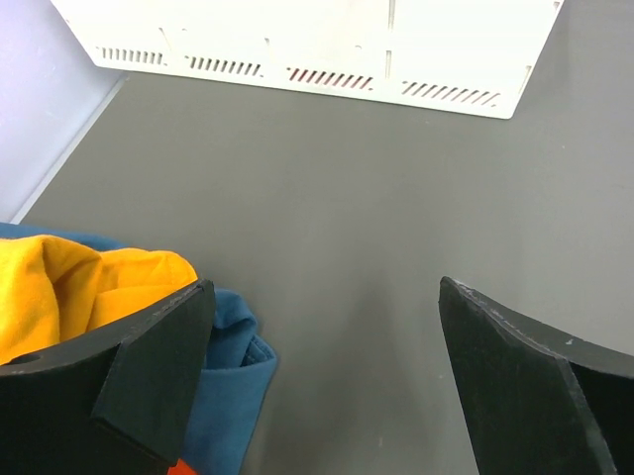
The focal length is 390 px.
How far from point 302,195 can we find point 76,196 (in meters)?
0.152

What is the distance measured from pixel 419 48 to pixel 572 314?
0.550 feet

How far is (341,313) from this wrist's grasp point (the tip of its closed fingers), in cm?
5.5

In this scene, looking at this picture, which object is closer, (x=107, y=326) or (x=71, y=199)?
(x=107, y=326)

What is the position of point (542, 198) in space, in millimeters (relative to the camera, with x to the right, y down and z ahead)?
(127, -23, 221)

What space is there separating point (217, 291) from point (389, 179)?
124 millimetres

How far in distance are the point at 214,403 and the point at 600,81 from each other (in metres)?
0.310

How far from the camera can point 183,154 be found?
263mm

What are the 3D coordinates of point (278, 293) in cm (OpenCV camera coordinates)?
(-2.3, 3.0, 20.8)

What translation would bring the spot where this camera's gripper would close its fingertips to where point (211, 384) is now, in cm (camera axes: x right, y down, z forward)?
(-4.6, 4.0, 0.7)

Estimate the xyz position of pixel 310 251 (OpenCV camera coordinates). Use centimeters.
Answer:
(-0.6, 0.8, 21.8)

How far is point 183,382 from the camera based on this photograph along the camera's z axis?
118mm

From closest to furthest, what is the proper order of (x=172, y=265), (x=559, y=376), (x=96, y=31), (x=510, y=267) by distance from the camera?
(x=559, y=376), (x=172, y=265), (x=510, y=267), (x=96, y=31)

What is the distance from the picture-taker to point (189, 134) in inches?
10.74

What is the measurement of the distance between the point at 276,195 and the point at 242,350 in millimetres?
100

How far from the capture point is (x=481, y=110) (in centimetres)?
25.2

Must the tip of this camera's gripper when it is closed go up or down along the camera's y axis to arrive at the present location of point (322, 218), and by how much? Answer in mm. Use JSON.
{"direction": "up", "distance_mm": 31}

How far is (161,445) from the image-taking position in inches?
4.04

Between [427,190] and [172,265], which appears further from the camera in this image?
[427,190]

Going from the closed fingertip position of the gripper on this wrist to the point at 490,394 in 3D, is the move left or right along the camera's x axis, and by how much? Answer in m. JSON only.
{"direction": "right", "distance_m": 0.043}

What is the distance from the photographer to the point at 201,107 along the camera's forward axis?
0.938 feet

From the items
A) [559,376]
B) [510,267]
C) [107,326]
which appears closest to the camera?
[559,376]

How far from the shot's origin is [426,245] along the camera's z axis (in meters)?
0.214

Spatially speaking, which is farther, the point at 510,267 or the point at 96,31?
the point at 96,31

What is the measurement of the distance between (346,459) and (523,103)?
0.243 meters

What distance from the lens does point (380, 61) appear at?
243mm

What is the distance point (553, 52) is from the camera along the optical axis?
0.918 ft
